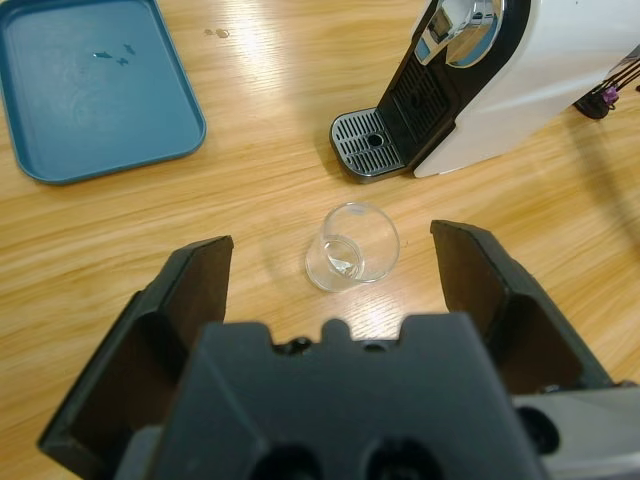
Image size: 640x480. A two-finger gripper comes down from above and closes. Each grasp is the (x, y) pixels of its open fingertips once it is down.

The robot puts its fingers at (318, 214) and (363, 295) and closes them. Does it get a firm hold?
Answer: Yes

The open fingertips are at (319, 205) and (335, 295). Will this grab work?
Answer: Yes

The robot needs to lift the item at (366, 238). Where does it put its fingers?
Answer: [[322, 211], [384, 283]]

